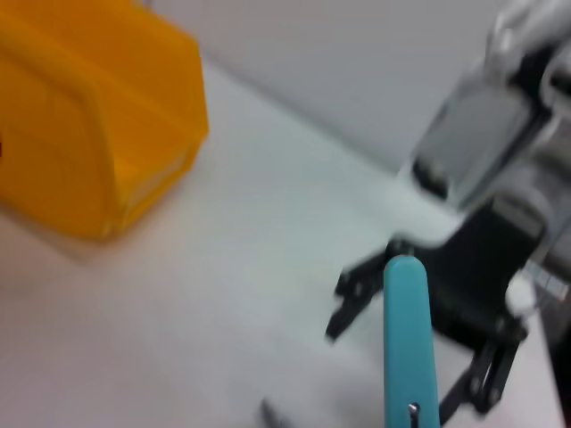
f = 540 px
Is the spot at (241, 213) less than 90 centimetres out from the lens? yep
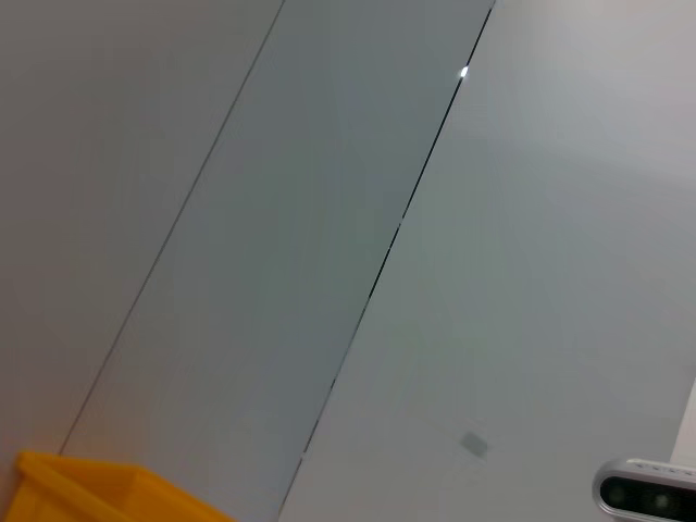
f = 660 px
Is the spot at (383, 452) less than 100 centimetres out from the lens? yep
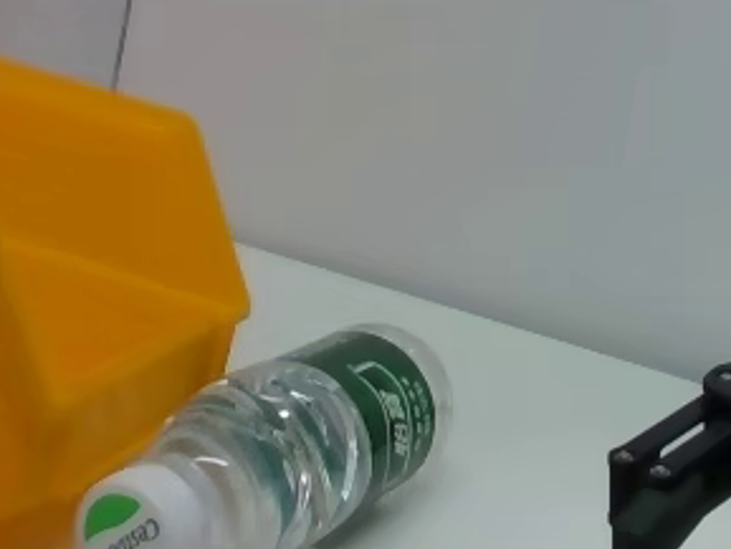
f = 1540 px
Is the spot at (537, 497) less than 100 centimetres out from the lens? yep
